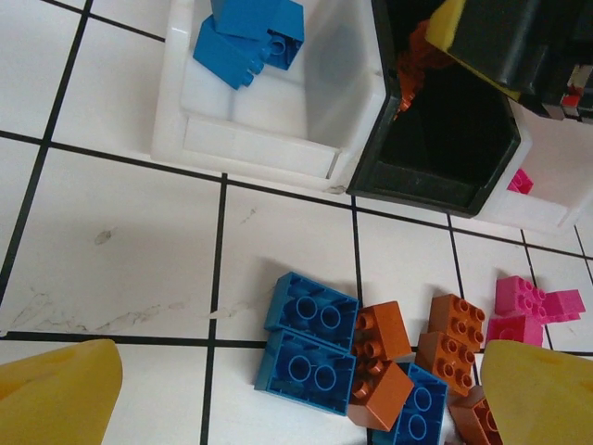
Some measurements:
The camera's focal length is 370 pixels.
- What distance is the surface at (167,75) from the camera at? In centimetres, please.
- ~17.5 centimetres
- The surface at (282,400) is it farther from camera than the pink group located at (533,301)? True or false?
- false
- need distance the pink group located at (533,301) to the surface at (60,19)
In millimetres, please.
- ~400 millimetres
